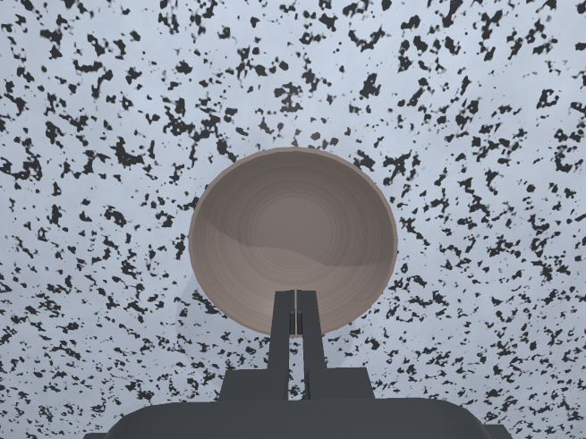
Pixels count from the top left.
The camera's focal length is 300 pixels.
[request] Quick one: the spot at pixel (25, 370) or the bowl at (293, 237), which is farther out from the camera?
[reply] Measured from the camera, the farther of the bowl at (293, 237) and the spot at pixel (25, 370) is the spot at pixel (25, 370).
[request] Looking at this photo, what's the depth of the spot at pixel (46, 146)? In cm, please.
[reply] The depth of the spot at pixel (46, 146) is 24.5 cm.
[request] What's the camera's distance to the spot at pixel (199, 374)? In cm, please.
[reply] From the lens, the spot at pixel (199, 374) is about 32.2 cm away.
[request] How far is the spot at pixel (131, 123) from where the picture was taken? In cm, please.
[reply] The spot at pixel (131, 123) lies at roughly 23.8 cm from the camera.
